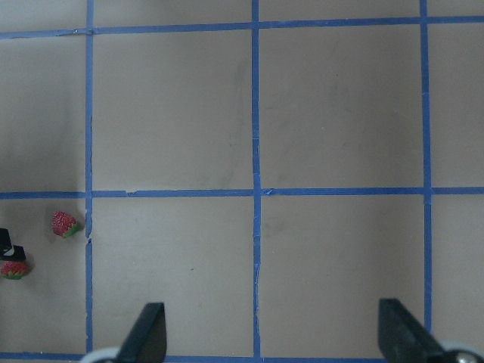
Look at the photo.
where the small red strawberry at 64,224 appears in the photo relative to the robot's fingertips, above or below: above
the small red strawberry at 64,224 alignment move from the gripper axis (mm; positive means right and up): [-262, -34]
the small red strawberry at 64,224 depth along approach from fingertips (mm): 319
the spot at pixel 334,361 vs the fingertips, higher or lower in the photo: lower
